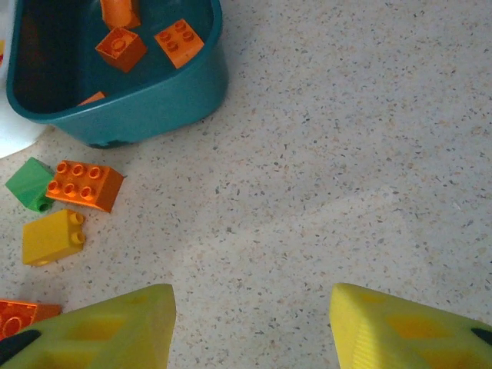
To tow the green lego at (28,184) closer to the centre of the photo, which side of it should the rope be tied to, right or left?
right

Ignoring the half of the frame that the green lego at (28,184) is in, which half remains to look at, right or left?
right

